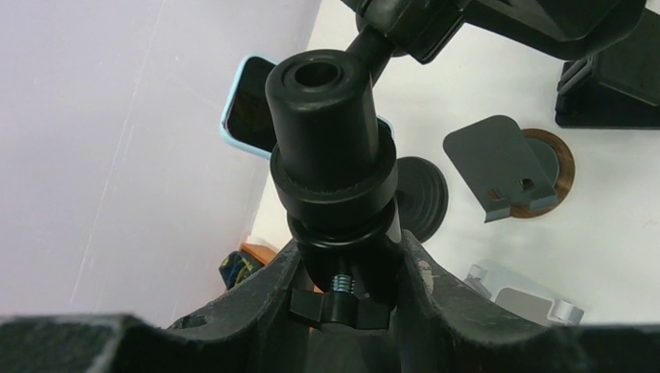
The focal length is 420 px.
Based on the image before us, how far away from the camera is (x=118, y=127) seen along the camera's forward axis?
58.6 centimetres

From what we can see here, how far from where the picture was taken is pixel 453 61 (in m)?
0.508

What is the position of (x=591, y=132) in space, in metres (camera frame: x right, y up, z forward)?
(0.250, 0.051, 0.377)

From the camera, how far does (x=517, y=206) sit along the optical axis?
1.314 ft

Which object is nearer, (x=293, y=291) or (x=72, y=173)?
(x=293, y=291)

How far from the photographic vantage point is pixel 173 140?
637 millimetres

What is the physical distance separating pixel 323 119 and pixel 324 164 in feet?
0.036

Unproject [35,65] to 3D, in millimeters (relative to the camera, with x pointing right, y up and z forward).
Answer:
(-349, 144, 515)

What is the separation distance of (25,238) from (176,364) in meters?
0.616

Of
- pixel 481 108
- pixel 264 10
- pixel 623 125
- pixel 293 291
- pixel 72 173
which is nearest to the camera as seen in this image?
pixel 293 291

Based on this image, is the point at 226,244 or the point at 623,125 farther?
the point at 226,244

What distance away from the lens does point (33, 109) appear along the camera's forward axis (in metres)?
0.522

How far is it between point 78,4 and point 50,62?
0.080 metres

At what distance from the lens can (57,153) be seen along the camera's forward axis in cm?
54.7

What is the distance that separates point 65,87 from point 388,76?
415 millimetres

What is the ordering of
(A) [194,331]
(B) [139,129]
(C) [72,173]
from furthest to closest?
(B) [139,129]
(C) [72,173]
(A) [194,331]

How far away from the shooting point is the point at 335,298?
10.5 cm

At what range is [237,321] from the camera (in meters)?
0.074

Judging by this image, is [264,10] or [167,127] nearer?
[167,127]

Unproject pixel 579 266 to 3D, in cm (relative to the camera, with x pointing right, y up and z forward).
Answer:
(22.8, -7.3, 36.0)

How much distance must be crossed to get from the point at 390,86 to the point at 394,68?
0.027 metres

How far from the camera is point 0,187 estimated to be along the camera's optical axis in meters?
0.516

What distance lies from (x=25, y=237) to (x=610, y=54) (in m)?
0.657
